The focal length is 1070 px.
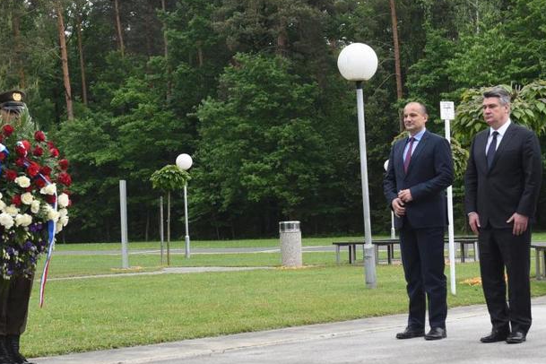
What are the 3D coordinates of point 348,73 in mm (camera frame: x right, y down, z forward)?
(1141, -1642, 16297)

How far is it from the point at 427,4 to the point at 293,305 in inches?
1737

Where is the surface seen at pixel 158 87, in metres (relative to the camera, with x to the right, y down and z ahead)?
(-7.19, -5.92, 66.75)

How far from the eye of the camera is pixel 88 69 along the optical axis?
69.8m

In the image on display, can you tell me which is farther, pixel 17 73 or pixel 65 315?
pixel 17 73

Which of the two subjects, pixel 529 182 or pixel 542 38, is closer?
pixel 529 182

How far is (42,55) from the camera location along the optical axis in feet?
192

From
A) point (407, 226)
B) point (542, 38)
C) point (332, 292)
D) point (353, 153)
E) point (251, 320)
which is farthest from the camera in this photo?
point (353, 153)

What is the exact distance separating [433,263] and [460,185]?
38214 mm

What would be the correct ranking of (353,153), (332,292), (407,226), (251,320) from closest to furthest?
(407,226) → (251,320) → (332,292) → (353,153)

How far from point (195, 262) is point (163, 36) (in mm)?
40013

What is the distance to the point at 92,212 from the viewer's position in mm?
66997

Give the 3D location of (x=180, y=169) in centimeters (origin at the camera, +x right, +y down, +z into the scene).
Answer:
(-267, -38, 3089)

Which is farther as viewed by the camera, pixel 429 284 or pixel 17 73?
pixel 17 73

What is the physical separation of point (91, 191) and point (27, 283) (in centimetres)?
6005

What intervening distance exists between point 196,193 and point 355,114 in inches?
394

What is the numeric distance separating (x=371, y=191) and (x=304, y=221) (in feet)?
18.2

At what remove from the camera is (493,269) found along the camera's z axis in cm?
937

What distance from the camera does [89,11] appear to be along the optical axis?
2776 inches

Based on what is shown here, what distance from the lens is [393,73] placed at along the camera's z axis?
57.9 meters

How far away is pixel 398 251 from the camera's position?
29.7 metres

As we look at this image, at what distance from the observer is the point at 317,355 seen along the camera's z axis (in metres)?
8.69

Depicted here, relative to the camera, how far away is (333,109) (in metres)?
60.4
